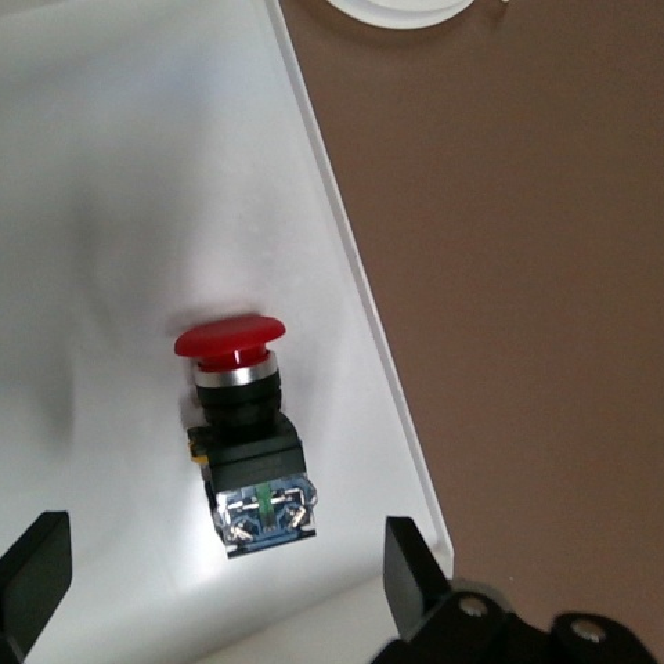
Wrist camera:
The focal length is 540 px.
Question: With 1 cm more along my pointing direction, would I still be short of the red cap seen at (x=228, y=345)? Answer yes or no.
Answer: Yes.

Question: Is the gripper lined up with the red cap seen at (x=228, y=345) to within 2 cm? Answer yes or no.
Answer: No.

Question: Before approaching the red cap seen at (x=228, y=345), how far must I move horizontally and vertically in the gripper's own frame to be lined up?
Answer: Left by 0.2 cm, then up by 5.4 cm.

